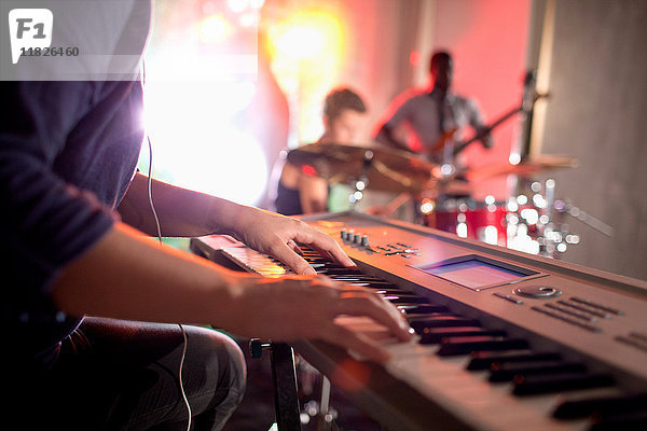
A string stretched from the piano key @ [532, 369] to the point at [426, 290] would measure 16 cm.
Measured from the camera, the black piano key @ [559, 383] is 53 cm away.
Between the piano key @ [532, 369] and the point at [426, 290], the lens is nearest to the piano key @ [532, 369].
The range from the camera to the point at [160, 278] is 56 cm.
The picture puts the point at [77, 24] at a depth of 58 cm.
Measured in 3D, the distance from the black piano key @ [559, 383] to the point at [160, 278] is 35 cm.
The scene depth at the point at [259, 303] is 58 cm.
